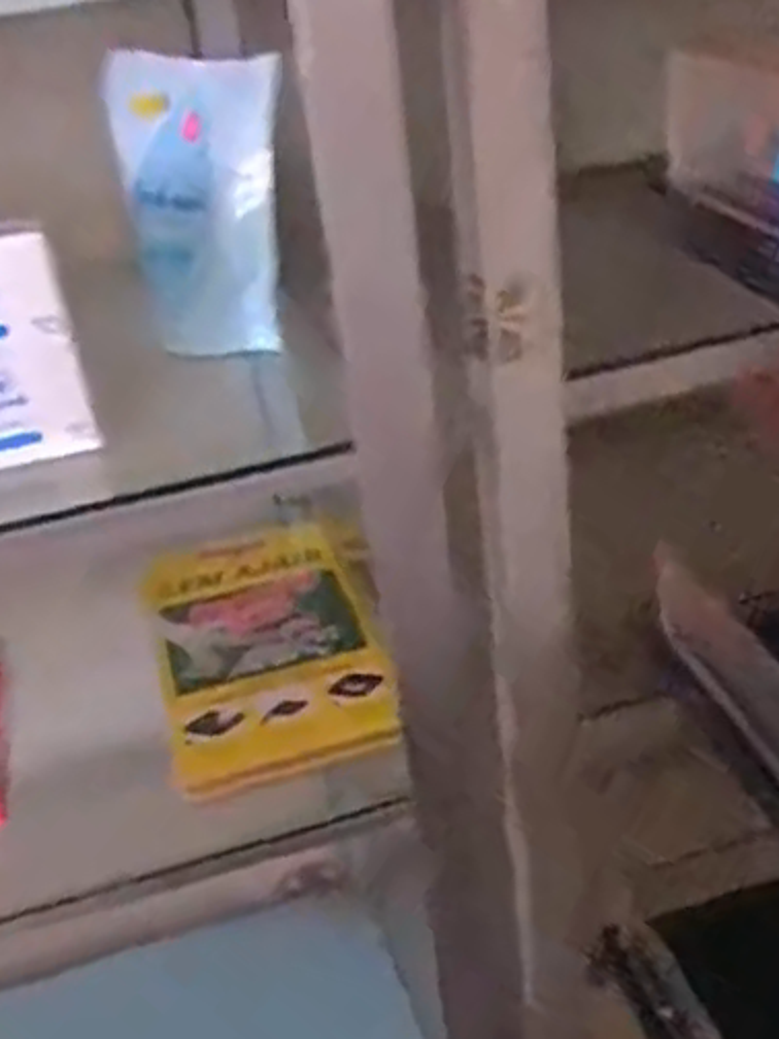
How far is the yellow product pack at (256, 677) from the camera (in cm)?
78.3
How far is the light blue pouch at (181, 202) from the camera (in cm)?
66.5
